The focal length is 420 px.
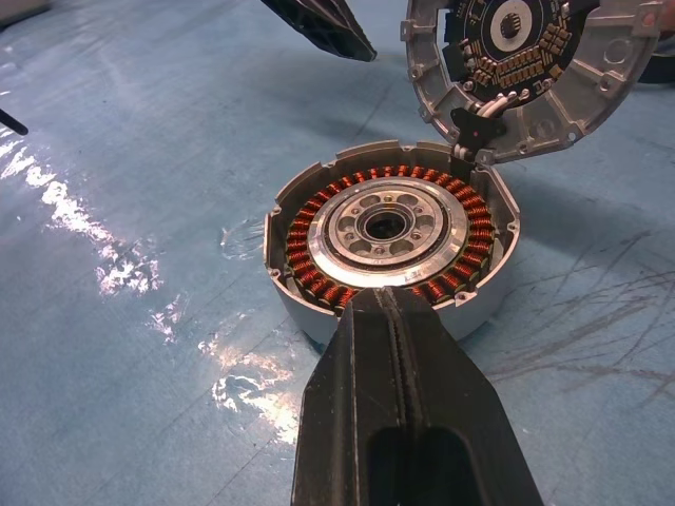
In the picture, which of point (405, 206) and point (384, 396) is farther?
point (405, 206)

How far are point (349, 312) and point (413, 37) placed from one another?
0.462 feet

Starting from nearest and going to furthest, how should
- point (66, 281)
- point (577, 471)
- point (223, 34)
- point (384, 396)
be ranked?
point (384, 396) < point (577, 471) < point (66, 281) < point (223, 34)

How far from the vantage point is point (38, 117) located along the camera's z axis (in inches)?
14.77

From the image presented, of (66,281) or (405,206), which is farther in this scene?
(66,281)

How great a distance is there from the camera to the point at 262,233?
8.39 inches

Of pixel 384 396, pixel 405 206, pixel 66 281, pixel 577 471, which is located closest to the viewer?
pixel 384 396

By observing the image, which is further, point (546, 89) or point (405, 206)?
point (405, 206)

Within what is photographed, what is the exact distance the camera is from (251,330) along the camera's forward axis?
17.3 centimetres

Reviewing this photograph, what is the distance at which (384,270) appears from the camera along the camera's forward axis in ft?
0.484

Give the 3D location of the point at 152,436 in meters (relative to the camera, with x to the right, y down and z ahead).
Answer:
(-0.066, 0.067, 0.150)

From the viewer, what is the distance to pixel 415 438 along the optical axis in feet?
0.199

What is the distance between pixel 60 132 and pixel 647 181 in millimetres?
406

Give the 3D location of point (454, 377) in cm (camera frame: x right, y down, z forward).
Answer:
(2.0, 2.0, 6.8)

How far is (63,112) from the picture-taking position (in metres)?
0.372

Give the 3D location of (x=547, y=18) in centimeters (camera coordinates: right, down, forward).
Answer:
(7.0, -7.7, 13.5)

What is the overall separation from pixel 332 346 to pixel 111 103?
0.376 metres

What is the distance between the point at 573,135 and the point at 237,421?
15.0 cm

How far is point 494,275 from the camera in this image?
12.9 centimetres

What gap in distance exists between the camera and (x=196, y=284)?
0.198 metres

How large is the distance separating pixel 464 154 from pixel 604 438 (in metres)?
0.110

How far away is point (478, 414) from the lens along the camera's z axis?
0.206ft

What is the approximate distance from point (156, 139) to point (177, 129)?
0.67 inches
